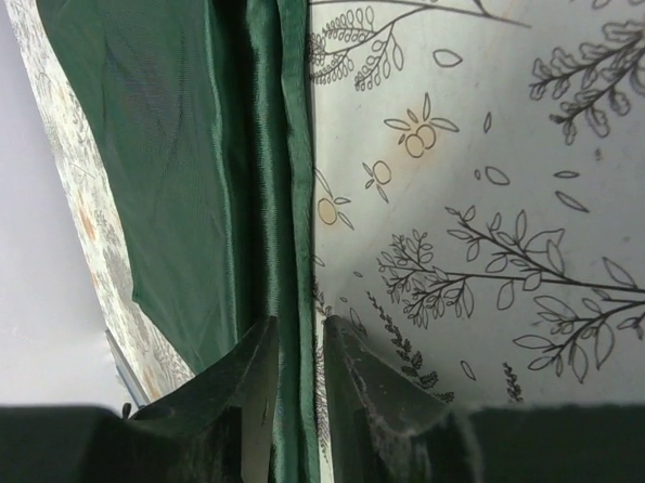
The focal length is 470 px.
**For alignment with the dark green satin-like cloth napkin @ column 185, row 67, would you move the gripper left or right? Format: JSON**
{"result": "left"}

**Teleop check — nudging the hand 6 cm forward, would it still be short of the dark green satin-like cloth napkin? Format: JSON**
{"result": true}

